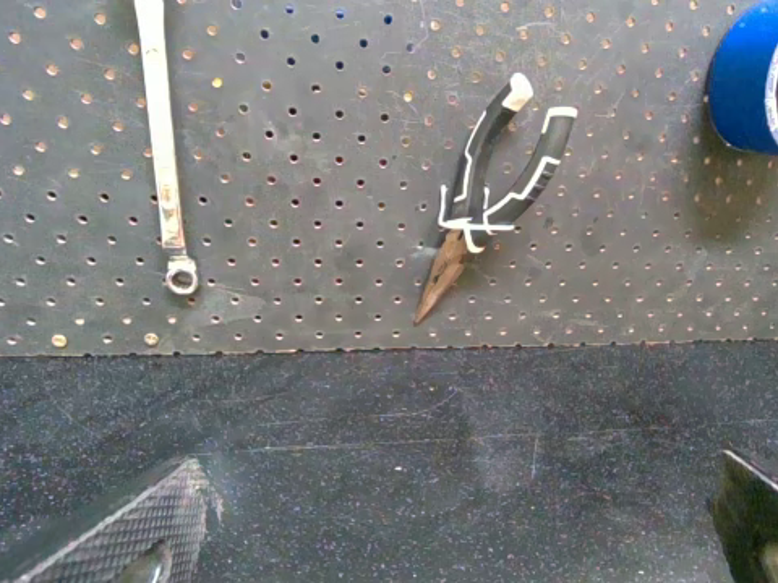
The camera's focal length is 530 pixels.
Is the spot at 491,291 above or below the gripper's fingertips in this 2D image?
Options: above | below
above
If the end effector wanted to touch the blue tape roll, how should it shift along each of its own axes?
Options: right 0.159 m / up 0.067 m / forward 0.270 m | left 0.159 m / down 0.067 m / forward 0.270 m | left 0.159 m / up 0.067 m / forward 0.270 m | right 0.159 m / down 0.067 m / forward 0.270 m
right 0.159 m / up 0.067 m / forward 0.270 m
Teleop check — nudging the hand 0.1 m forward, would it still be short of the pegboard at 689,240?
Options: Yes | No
Yes
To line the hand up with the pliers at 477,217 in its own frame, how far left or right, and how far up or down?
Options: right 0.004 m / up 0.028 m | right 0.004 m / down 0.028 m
right 0.004 m / down 0.028 m
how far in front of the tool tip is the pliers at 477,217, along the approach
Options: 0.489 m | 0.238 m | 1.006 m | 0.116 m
0.238 m
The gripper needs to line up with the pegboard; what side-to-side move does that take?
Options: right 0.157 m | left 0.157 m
right 0.157 m
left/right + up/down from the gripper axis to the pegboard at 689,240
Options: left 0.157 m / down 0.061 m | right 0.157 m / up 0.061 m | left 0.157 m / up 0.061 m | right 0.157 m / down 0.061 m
right 0.157 m / down 0.061 m
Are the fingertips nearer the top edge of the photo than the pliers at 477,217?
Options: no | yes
no
